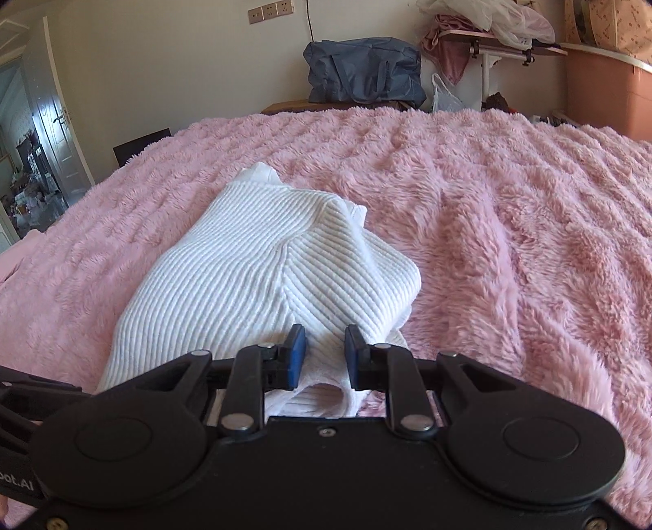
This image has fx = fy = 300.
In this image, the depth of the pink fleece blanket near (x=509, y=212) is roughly 26.0 cm.
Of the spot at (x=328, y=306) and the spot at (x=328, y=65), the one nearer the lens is the spot at (x=328, y=306).
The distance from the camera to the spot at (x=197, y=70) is 144.7 cm.
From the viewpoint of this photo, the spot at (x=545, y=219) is 24.5 cm away.
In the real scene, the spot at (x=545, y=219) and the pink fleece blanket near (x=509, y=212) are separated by 4.0 cm, point to point.
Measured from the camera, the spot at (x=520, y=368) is 15.0 cm away.
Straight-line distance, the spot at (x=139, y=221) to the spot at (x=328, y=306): 36.9 cm.
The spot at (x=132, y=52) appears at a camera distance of 138.5 cm.
